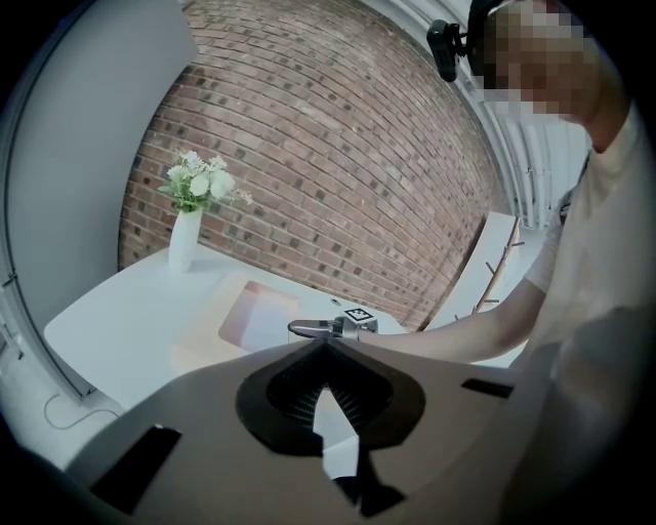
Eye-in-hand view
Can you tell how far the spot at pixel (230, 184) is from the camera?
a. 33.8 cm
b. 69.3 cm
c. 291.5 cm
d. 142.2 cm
a.
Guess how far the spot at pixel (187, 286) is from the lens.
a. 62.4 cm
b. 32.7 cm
b.
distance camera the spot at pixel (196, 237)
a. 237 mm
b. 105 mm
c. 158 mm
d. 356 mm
d.
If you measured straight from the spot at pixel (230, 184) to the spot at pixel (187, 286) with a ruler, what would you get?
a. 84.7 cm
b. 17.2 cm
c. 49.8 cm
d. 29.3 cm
d.
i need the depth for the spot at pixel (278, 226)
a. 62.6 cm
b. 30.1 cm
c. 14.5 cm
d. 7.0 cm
a.
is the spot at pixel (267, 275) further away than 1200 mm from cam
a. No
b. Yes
a.
